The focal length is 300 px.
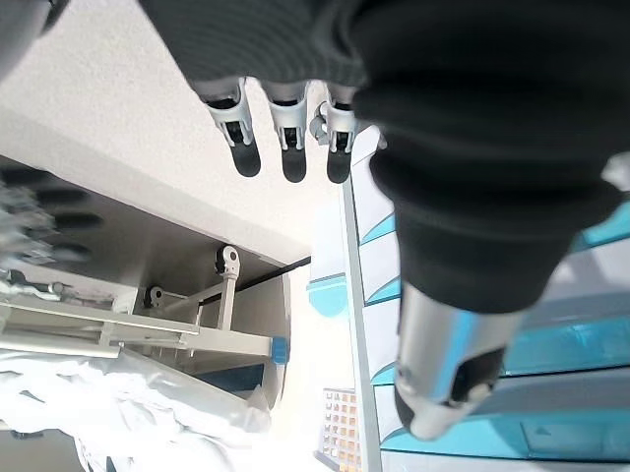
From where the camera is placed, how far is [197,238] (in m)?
1.302

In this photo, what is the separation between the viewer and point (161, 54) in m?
0.690

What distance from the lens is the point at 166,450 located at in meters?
1.046

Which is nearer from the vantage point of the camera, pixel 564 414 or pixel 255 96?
pixel 564 414

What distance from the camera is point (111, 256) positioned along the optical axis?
1.427 m

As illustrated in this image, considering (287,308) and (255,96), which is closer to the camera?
(255,96)

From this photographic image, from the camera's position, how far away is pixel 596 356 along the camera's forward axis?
0.277 meters

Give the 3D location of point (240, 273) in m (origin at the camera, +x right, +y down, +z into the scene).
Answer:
(-0.353, 0.065, 1.591)

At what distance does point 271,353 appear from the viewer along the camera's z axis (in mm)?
1492

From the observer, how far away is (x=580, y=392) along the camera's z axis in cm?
27.6

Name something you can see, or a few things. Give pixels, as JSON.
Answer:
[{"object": "drawer fronts", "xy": [379, 251]}]

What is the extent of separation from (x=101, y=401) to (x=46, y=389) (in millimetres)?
140

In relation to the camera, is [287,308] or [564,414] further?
[287,308]

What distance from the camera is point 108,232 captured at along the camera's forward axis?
126.5 centimetres

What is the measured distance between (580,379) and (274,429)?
1302mm

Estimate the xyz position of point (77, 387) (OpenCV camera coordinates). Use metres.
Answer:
(-0.628, 0.345, 0.844)

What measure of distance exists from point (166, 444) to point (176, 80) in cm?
110.7

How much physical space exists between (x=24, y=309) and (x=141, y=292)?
0.966 meters
